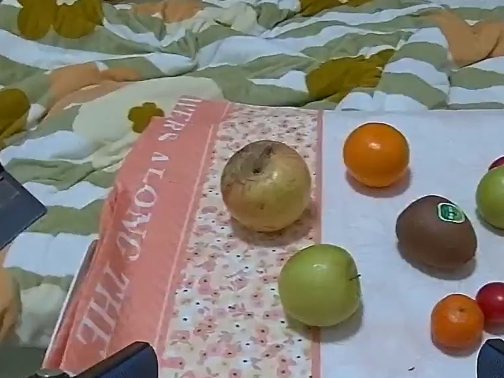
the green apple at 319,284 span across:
2.1 inches
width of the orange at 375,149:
2.2 inches
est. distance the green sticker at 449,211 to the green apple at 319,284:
4.5 inches
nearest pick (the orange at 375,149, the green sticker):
The green sticker
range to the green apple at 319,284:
12.4 inches
